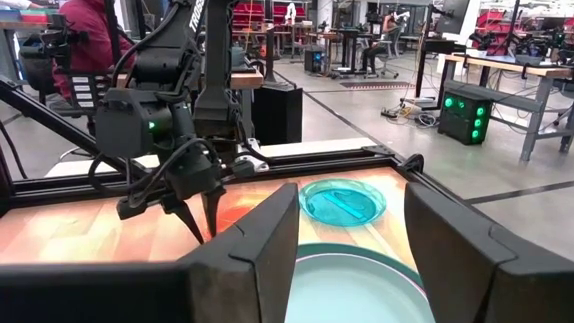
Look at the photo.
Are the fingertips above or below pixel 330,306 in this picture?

above

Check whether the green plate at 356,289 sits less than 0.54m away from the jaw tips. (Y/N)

Y

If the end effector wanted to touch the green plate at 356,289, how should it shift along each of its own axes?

right 0.033m; down 0.234m; forward 0.200m

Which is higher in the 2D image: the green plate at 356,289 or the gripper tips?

the gripper tips

